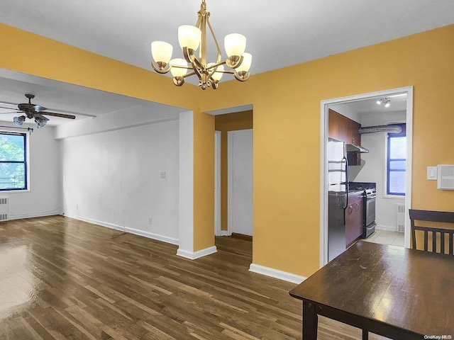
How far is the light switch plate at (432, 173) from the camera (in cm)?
231.7
